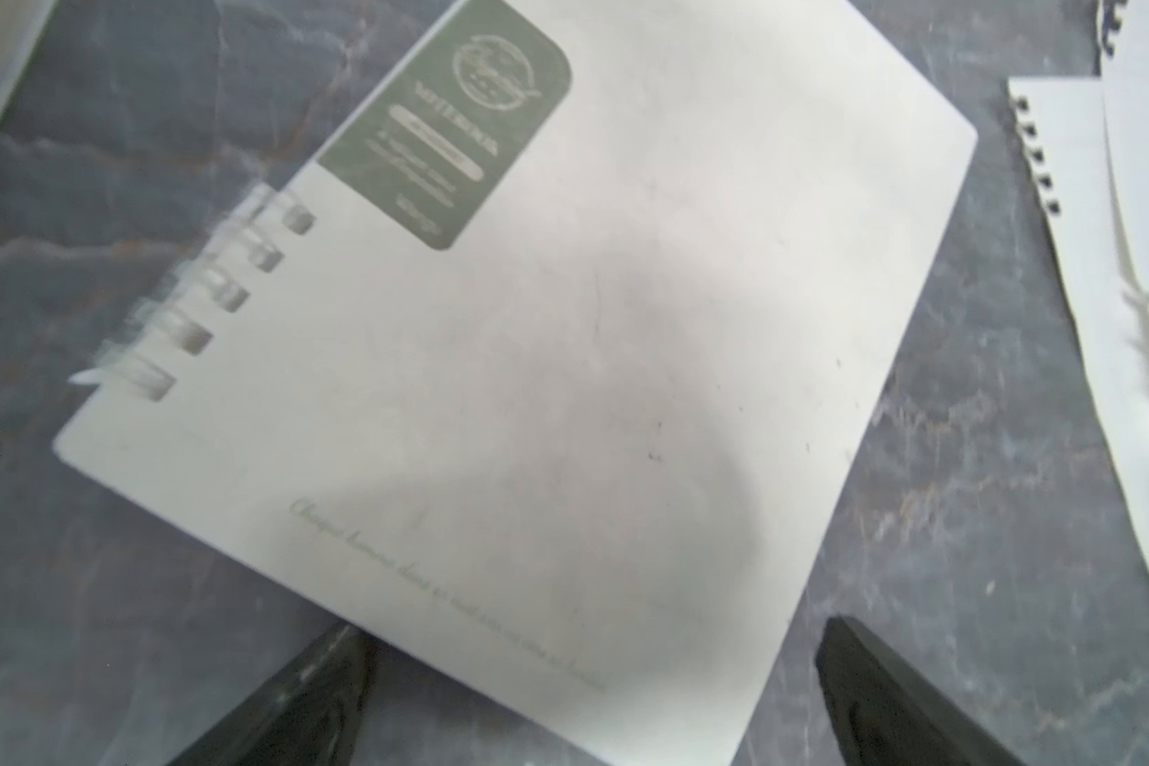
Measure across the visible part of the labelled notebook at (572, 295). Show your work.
True size: about 16.1 cm
Edges: (316, 154), (855, 450)
Size in pixels = sqrt((855 - 316)^2 + (450 - 154)^2) = 615 px
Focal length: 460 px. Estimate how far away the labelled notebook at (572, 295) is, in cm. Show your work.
Distance from the camera = focal length * true size / size in pixels = 460 * 16.1 / 615 = 12.0 cm
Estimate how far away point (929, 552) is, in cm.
14.0
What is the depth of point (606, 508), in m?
0.116
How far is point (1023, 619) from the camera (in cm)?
14.6
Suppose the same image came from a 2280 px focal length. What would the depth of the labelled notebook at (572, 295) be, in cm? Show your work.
Distance from the camera = focal length * true size / size in pixels = 2280 * 16.1 / 615 = 59.7 cm
